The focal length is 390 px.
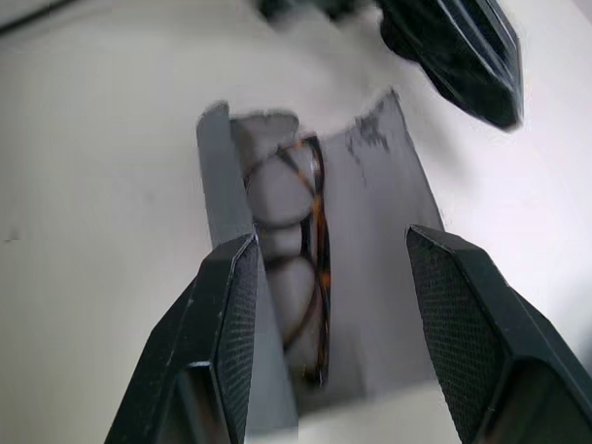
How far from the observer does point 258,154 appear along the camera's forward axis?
0.218 meters

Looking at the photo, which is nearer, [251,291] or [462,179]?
[251,291]

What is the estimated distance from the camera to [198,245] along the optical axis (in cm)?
18.8

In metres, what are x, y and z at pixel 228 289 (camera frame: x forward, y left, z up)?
(0.071, 0.012, -0.012)

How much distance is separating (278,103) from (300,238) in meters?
0.089

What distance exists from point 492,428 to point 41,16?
277mm

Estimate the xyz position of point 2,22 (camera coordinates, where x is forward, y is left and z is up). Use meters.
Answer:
(0.206, 0.159, 0.108)

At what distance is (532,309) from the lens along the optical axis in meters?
0.064

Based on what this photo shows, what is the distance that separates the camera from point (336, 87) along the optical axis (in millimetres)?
253

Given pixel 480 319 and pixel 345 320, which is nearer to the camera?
pixel 480 319

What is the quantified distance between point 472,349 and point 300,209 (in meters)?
0.153

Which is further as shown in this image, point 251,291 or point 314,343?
point 314,343

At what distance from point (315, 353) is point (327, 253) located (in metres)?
0.053

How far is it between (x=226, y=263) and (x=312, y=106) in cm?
18.7

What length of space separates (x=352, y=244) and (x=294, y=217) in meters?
0.036

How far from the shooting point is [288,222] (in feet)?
0.684

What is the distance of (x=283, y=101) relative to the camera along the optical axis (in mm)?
239

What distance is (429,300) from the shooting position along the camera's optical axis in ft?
0.291

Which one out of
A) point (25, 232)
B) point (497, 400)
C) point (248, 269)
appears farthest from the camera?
point (25, 232)

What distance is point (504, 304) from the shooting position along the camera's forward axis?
0.211 feet

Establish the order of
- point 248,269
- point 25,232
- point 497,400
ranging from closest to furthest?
point 497,400 < point 248,269 < point 25,232

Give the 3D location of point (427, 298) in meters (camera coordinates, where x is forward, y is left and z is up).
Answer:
(0.091, -0.031, -0.018)

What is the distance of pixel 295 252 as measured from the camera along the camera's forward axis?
0.203 meters
